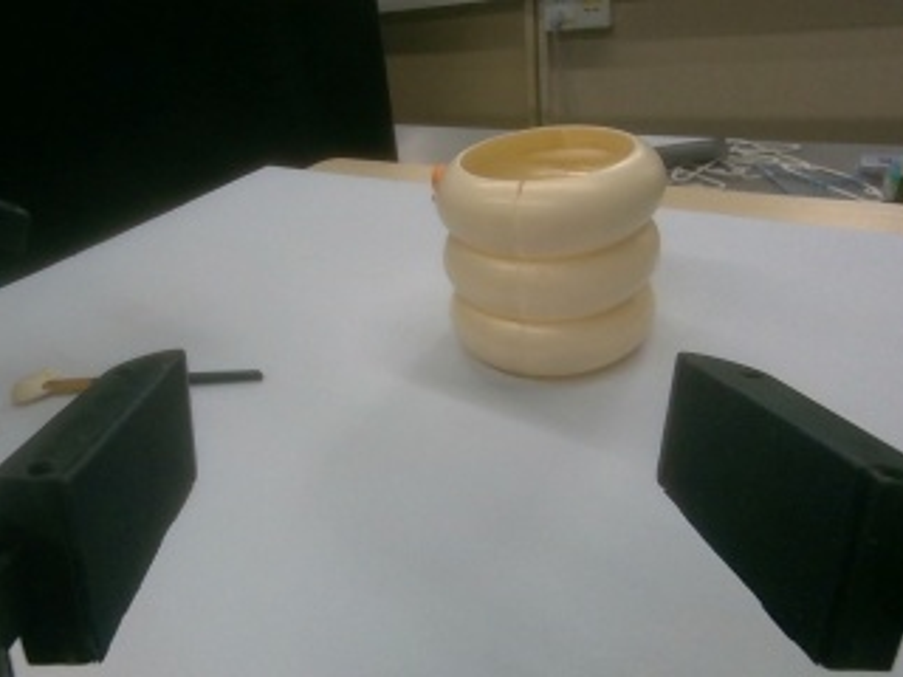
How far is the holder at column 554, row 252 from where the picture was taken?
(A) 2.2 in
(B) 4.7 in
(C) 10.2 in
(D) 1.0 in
C
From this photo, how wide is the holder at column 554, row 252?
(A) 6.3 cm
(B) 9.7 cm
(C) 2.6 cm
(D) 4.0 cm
B
